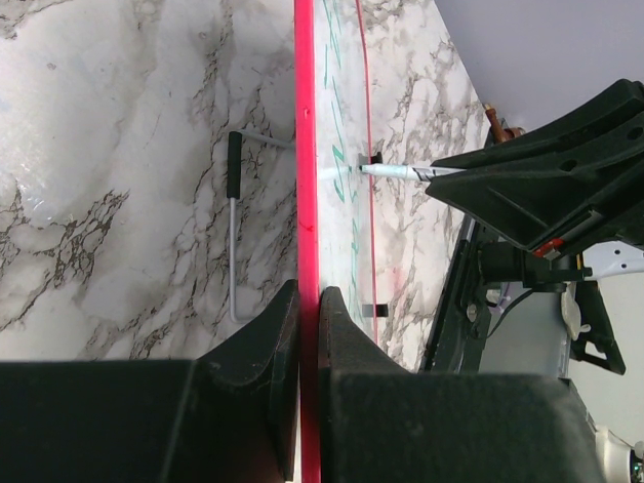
Operator: Farther one, the point at (512, 357) or the point at (411, 346)?
Robot: the point at (512, 357)
Operator: Is the point at (565, 219) nearer than 600 millimetres to the camera or not?
Robot: yes
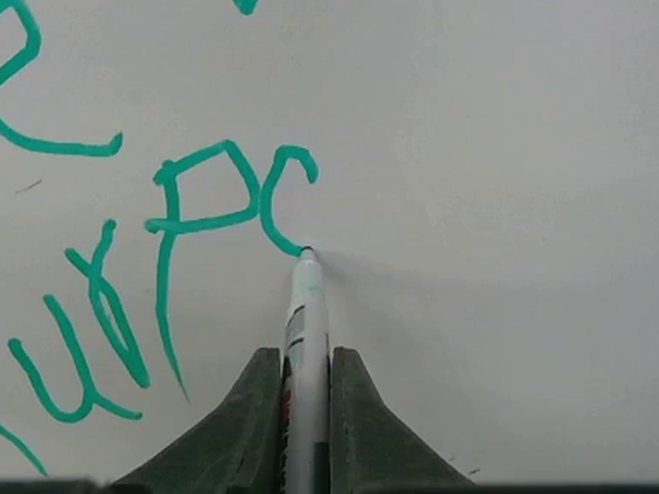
Operator: Farther one, the point at (505, 338) or the point at (427, 6)?
Robot: the point at (505, 338)
Operator: Is the point at (389, 319) nearer than 80 millimetres to the camera or not?
Robot: no
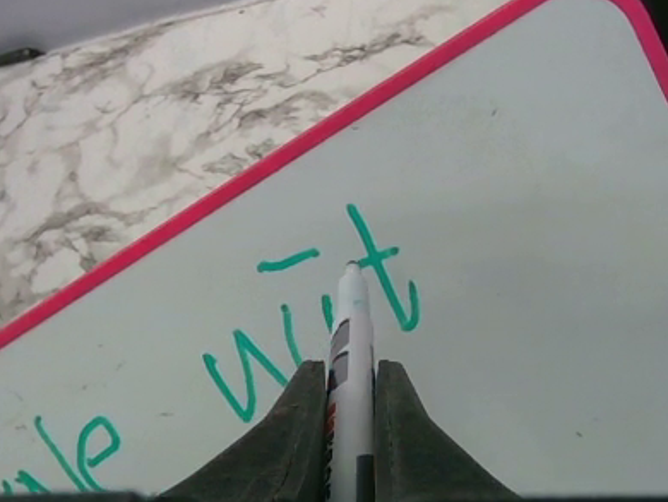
Operator: Farther one, the point at (148, 240) or the point at (105, 43)?
Robot: the point at (105, 43)
Operator: Is the point at (53, 434) nearer than 200 millimetres to the camera or not?
Robot: no
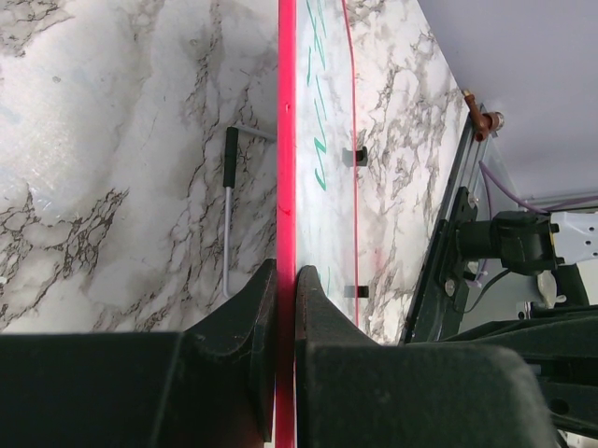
Operator: Farther one, the point at (475, 368) or the point at (516, 145)?
Robot: the point at (516, 145)
Operator: Is the point at (550, 401) nearer than 92 millimetres to the camera or not?
Robot: no
